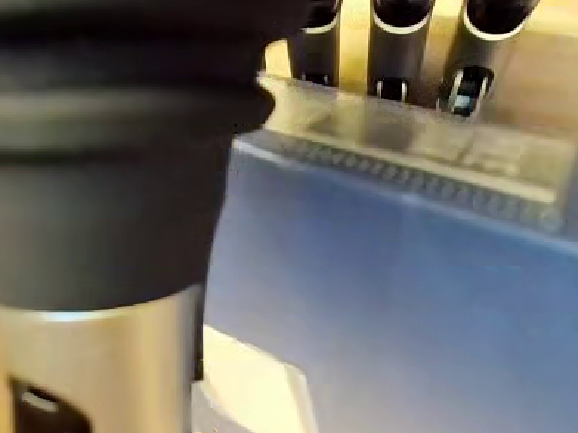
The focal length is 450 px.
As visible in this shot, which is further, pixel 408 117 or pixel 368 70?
pixel 368 70

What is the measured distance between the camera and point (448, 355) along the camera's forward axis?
0.399ft

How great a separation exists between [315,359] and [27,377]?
89 millimetres

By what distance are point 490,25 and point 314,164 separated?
0.181ft

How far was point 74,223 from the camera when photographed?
61 mm

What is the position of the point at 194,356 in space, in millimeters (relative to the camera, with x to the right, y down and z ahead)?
(-18, 27, 86)

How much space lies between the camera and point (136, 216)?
6.3 centimetres

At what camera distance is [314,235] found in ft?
0.353

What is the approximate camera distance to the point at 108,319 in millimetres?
72

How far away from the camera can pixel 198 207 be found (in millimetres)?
69

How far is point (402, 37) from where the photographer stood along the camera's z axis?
0.116 m

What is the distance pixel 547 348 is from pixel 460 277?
0.027 meters

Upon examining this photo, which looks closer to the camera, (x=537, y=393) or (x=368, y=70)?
(x=537, y=393)

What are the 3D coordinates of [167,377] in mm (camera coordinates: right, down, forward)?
(-21, 28, 80)

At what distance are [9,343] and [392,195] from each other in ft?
0.247

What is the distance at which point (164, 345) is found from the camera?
0.075m

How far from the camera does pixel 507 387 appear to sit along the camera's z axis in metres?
0.115

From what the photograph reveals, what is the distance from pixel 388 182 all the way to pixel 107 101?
0.059 m

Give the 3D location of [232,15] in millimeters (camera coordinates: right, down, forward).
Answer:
(-7, -25, 56)

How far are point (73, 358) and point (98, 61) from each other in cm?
4.7

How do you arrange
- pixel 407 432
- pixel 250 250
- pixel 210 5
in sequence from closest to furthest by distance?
pixel 210 5, pixel 250 250, pixel 407 432

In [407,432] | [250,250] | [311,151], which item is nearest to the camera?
[311,151]

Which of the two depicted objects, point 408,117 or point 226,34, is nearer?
point 226,34
